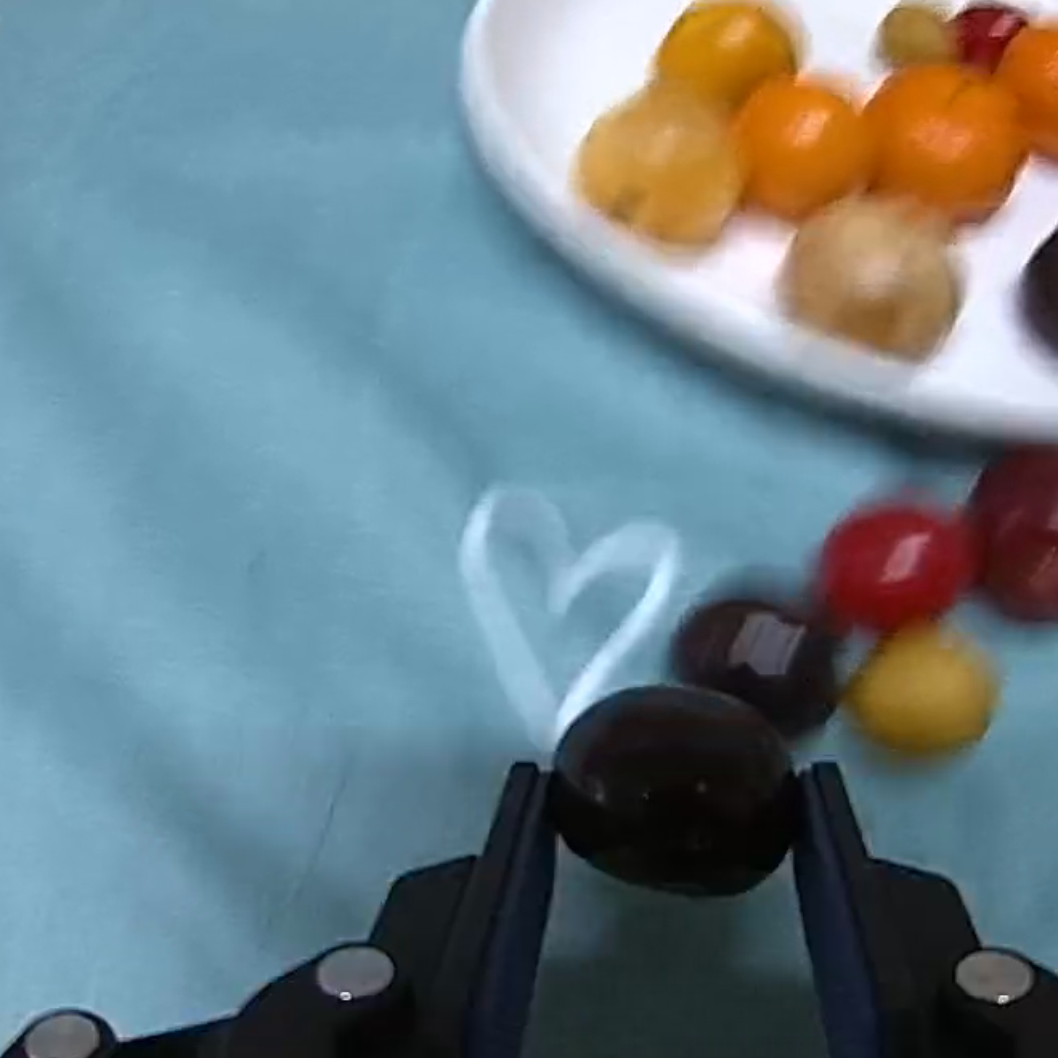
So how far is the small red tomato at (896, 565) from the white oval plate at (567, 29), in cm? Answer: 19.2 cm
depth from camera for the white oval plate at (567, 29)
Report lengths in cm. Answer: 26.5 cm
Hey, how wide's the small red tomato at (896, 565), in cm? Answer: 3.1 cm
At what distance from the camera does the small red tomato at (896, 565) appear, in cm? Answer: 18.0 cm
